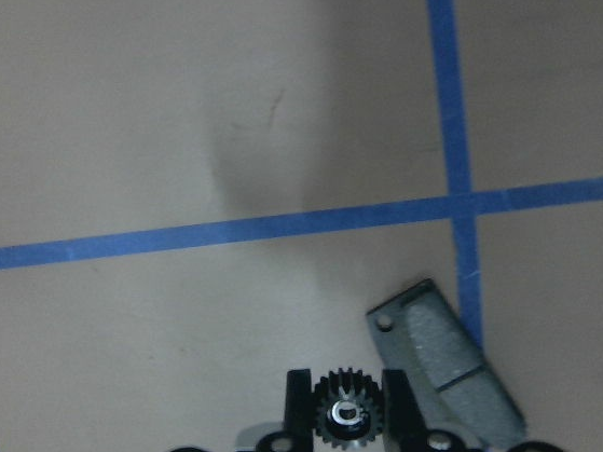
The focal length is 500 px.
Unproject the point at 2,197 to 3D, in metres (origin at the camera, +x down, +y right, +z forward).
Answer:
(-0.011, -0.122, 0.206)

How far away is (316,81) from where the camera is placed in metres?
0.19

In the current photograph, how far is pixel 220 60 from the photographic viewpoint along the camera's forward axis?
0.616ft

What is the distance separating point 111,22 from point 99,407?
0.16m

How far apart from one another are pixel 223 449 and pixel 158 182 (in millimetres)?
123

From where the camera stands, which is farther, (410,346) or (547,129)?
(410,346)

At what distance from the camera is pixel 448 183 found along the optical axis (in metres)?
0.19

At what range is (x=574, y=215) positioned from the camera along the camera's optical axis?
0.19m

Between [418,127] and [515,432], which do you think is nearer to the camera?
[418,127]

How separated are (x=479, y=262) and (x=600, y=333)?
0.06 metres

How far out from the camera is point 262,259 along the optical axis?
20.5 cm

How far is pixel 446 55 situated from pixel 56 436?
0.23 meters

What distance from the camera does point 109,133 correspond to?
19.7 cm

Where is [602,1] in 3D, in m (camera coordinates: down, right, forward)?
(-0.080, 0.107, 0.175)

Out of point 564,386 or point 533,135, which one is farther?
point 564,386

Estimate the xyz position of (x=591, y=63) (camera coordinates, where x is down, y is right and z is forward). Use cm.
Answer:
(-5.9, 10.5, 18.0)

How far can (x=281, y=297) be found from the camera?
208 mm

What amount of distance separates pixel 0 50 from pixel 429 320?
0.20m

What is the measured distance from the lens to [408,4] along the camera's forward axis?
0.18 metres

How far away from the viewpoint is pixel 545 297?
202 mm

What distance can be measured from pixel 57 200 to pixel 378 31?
142 mm
